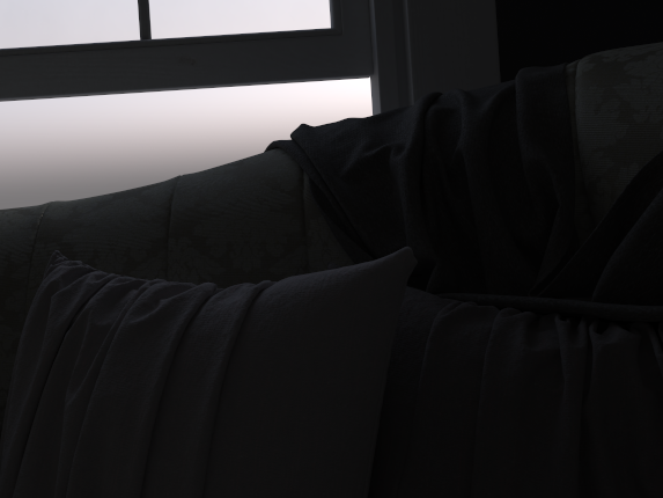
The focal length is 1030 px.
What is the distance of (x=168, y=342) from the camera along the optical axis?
1169mm

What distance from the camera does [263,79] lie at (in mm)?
2101

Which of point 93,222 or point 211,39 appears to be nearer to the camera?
point 93,222

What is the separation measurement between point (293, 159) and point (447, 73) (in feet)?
1.96

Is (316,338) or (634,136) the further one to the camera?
(634,136)

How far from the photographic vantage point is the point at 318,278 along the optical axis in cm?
119

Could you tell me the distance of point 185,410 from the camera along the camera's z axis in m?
1.12

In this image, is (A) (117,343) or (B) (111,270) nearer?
(A) (117,343)

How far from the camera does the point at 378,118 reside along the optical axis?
63.4 inches

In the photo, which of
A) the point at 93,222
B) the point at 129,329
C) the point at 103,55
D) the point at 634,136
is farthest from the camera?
the point at 103,55

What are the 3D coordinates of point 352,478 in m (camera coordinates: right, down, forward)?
(0.02, 0.25, 1.13)

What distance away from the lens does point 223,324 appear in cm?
117

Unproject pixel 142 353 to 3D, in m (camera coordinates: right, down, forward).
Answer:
(-0.22, 0.12, 1.18)

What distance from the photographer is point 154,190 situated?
1.61 metres

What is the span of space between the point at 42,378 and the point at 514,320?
0.57 metres

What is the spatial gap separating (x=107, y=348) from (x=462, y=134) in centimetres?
59

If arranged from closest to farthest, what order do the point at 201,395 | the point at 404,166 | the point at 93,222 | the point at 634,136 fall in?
the point at 201,395 < the point at 634,136 < the point at 404,166 < the point at 93,222

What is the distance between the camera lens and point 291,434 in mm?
1105

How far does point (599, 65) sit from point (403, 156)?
303mm

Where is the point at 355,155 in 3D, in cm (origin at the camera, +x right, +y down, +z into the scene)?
(4, -14, 152)

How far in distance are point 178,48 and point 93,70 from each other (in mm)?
182

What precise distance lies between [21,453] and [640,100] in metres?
0.90

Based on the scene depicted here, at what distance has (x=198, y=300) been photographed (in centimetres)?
121
